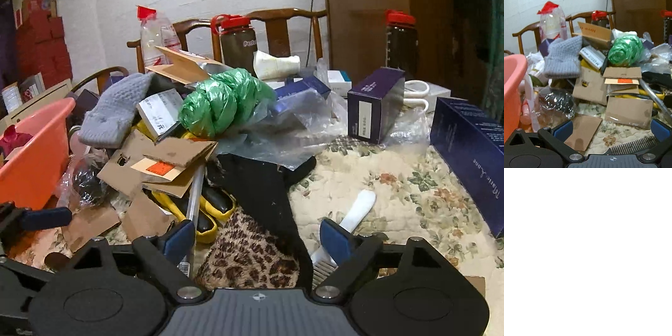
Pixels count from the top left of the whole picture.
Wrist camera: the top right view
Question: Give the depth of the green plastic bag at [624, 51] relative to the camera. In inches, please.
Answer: Around 9 in.

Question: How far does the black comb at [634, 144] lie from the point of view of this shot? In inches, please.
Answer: Around 5 in.

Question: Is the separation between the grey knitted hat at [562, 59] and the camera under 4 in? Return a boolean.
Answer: False

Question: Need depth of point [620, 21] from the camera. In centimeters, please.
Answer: Around 119 cm.

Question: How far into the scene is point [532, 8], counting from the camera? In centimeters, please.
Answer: Around 101 cm.

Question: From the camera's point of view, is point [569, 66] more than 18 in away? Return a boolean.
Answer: False

